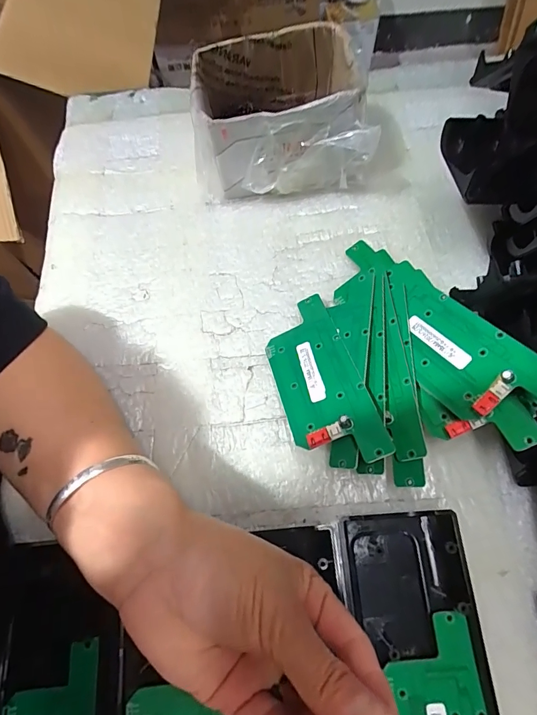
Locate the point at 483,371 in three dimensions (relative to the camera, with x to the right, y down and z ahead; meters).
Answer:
(0.128, 0.008, 0.237)

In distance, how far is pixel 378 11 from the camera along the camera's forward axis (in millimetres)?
1350

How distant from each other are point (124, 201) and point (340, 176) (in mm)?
190

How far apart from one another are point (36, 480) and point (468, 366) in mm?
251

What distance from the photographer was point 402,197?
352 millimetres

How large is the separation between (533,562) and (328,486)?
0.131 m

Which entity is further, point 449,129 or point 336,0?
point 336,0

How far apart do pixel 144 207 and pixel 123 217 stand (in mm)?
20

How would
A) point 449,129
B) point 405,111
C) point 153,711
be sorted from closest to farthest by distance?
1. point 153,711
2. point 449,129
3. point 405,111

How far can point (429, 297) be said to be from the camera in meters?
0.270

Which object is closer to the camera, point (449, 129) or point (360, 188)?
point (449, 129)

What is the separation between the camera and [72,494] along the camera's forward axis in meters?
0.192

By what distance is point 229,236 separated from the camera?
1.122 ft

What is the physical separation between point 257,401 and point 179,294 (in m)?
0.110

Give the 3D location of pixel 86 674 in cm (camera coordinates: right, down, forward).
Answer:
(-10.4, 18.1, 22.7)

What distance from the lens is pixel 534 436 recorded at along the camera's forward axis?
0.740 feet

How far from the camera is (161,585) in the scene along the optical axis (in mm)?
165

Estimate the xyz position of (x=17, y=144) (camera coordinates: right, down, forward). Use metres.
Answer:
(-0.435, -0.370, 0.691)

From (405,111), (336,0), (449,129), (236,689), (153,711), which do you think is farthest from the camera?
(336,0)

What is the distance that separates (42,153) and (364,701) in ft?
2.770

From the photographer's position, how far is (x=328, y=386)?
264 millimetres

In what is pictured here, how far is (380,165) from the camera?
36.0 centimetres

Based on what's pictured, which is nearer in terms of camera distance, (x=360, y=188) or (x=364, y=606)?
(x=364, y=606)
